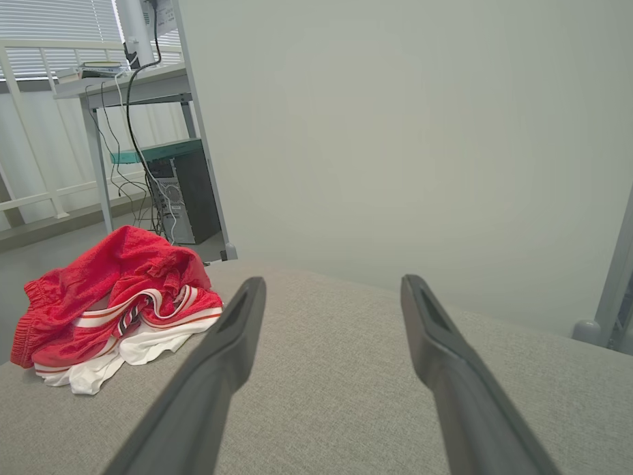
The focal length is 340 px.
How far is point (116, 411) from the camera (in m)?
0.318
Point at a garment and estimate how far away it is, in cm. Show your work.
Pixel: (134, 286)
Endpoints: (75, 260), (137, 363)
Apparent size = √((137 − 75)² + (363 − 260)²) = 120 px
Physical size ≈ 13.8 cm
Depth = focal length × physical size ÷ apparent size = 340 × 13.8 ÷ 120 = 39.1 cm
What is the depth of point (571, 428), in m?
0.260
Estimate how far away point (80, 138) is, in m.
2.307
